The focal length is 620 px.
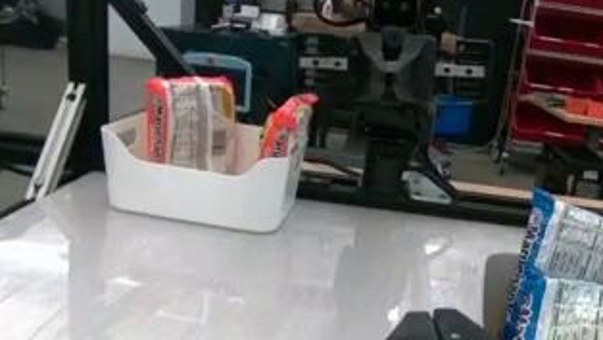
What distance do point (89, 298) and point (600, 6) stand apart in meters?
4.045

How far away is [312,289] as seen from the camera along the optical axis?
52.6 centimetres

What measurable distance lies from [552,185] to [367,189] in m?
2.564

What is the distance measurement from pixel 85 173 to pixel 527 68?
3.793 metres

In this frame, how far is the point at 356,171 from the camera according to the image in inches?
32.01

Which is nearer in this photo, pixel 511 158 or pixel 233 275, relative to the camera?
pixel 233 275

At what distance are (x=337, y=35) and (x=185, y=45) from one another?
2372 millimetres

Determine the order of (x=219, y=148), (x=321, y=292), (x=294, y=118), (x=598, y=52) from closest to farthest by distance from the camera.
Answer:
(x=321, y=292), (x=294, y=118), (x=219, y=148), (x=598, y=52)

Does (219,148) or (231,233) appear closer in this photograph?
(231,233)

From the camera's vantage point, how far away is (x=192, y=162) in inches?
26.71

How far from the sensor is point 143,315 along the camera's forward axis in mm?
457

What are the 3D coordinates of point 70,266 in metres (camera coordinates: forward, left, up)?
(0.525, 0.188, -0.079)

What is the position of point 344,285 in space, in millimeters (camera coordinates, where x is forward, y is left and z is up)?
(536, -38, -101)

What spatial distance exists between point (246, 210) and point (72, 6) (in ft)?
1.017

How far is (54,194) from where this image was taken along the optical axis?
0.680 metres

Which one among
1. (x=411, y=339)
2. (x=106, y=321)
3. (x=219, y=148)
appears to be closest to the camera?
(x=411, y=339)

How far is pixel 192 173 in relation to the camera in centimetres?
62.1

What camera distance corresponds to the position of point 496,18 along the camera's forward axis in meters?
4.299

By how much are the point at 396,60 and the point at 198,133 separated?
0.231 metres

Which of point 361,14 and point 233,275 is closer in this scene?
point 233,275

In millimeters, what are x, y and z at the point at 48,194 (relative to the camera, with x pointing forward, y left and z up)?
(678, 261, -28)

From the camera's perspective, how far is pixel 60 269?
0.516m

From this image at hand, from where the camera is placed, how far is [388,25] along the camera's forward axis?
0.589 metres
